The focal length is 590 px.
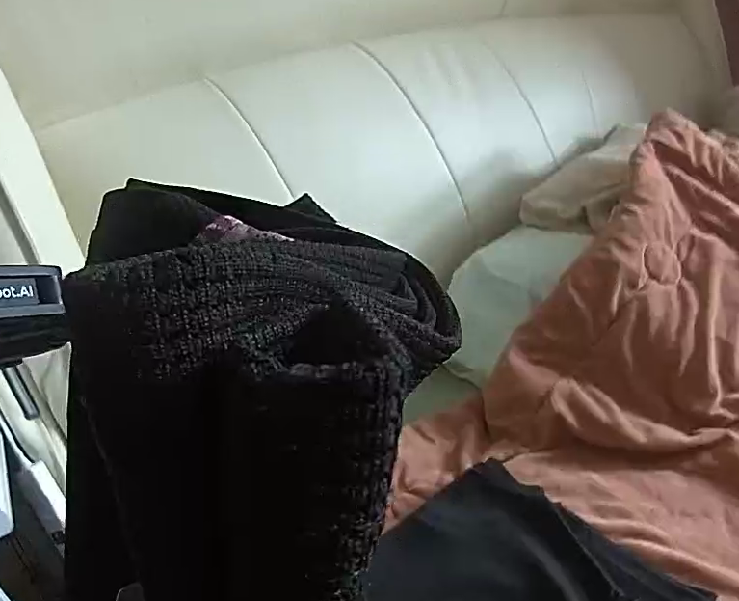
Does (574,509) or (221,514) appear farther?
(574,509)

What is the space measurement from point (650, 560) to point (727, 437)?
16.2 cm

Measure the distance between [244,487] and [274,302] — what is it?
0.021m

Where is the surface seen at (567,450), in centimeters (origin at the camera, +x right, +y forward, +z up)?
(18.2, 51.7, -12.7)

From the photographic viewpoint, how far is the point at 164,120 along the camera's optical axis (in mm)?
660

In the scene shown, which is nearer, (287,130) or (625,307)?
(625,307)

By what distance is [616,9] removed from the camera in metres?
1.260

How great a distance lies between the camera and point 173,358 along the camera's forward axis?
0.200 ft

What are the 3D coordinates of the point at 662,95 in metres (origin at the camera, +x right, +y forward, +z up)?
(0.739, 1.326, 0.517)

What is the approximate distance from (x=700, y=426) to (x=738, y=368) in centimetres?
8.5

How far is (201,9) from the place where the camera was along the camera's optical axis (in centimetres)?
69.1

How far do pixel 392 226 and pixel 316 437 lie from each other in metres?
0.766

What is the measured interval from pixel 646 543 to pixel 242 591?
0.431 meters

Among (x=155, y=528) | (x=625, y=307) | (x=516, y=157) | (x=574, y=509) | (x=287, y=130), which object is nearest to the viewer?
(x=155, y=528)

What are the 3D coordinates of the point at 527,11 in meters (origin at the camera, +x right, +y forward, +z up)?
(0.326, 1.062, 0.558)

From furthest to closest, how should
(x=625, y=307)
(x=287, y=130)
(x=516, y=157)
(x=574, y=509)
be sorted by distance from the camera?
1. (x=516, y=157)
2. (x=287, y=130)
3. (x=625, y=307)
4. (x=574, y=509)

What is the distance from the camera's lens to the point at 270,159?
72.2 centimetres

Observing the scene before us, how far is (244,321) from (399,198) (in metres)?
0.775

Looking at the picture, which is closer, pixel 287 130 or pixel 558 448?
pixel 558 448

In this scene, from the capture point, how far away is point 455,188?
0.884m

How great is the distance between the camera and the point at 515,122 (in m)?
0.978

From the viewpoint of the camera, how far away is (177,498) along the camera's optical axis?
6.3 cm

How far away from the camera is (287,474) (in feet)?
0.202
